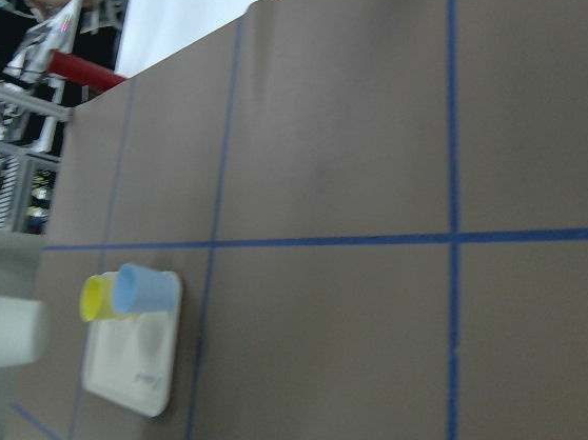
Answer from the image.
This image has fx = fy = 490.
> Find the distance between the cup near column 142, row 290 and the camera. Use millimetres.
That's 719 mm.
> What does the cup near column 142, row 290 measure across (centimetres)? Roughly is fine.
I'd say 7 cm.
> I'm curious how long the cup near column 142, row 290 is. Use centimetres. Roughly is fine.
I'd put the cup near column 142, row 290 at 10 cm.
